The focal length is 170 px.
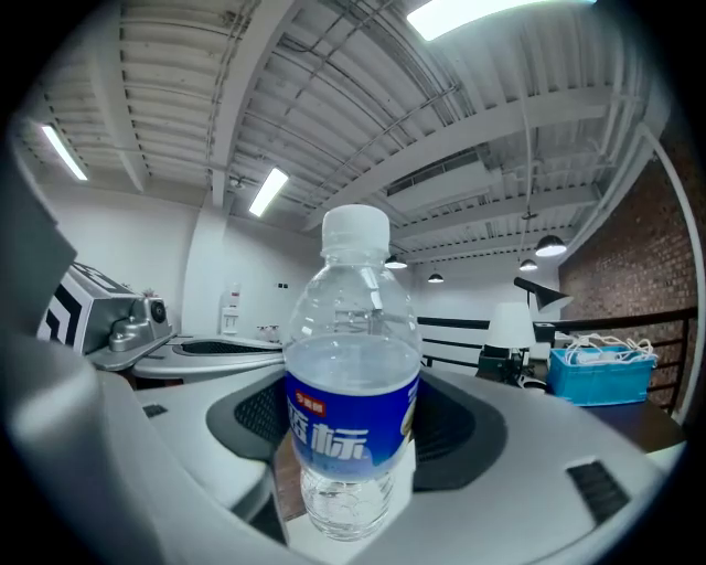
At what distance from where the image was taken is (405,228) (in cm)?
356.3

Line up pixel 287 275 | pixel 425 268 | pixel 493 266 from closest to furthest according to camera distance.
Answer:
pixel 287 275 < pixel 493 266 < pixel 425 268

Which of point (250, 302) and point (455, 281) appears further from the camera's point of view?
point (455, 281)

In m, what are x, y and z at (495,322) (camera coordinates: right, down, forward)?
(0.559, 0.162, 0.525)

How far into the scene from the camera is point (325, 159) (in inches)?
73.10

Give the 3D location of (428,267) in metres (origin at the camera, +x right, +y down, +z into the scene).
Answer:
(2.669, -0.489, 5.573)

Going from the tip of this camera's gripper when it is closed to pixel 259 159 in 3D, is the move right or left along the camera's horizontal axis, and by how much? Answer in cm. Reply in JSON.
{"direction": "left", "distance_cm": 124.0}

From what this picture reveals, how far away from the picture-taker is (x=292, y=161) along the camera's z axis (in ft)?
6.139

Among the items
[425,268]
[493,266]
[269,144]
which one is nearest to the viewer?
[269,144]

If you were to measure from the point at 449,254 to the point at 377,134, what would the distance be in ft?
12.603

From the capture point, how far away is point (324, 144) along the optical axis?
1.616 meters

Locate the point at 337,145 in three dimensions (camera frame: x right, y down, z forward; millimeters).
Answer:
(-188, -1606, 1634)

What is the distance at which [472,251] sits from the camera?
3824 mm

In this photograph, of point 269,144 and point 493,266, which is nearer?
point 269,144

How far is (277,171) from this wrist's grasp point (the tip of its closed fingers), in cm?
191.4

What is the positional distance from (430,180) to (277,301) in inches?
126.77

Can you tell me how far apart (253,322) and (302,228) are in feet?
6.977

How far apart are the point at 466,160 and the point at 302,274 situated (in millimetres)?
3339

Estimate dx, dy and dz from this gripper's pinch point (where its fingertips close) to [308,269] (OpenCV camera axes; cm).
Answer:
(-96.8, -30.7, 344.6)

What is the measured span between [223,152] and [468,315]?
635.2cm

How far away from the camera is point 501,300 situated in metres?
3.729

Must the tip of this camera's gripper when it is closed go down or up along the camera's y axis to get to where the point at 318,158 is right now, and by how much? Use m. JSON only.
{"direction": "up", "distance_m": 1.641}

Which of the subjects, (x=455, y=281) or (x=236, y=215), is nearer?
(x=236, y=215)

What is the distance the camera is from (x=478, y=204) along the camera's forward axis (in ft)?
7.872

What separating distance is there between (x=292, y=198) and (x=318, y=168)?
0.888 meters

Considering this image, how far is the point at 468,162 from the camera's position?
1386 mm

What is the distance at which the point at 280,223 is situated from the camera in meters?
3.163
